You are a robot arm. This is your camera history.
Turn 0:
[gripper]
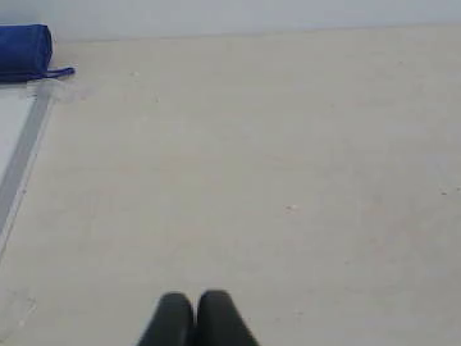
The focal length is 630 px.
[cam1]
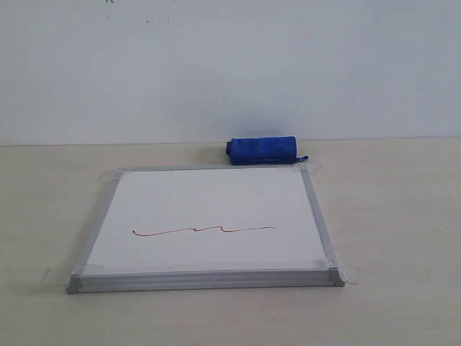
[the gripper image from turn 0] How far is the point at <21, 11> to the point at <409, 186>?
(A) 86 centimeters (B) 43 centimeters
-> B
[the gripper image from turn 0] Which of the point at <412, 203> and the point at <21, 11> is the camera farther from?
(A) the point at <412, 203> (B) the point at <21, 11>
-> B
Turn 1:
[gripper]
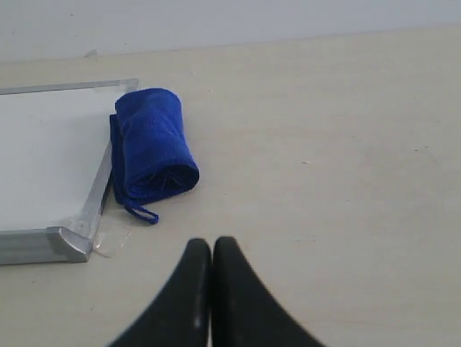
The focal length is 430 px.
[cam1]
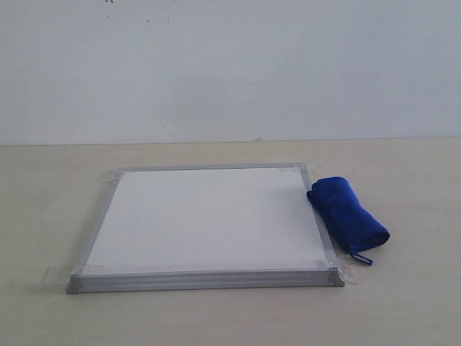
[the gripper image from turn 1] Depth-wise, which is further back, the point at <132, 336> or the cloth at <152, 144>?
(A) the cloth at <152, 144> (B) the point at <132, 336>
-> A
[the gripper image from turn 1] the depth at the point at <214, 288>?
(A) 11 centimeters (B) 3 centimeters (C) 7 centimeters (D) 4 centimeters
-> A
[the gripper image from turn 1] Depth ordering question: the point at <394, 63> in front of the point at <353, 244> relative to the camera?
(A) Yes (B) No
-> B
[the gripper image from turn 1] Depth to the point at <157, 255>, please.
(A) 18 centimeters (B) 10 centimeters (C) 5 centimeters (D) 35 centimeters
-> D
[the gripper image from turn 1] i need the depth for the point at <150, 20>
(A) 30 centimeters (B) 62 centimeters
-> B
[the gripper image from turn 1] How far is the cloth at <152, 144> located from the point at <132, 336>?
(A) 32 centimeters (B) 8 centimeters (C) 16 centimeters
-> A
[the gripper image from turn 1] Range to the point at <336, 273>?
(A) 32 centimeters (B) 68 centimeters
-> A
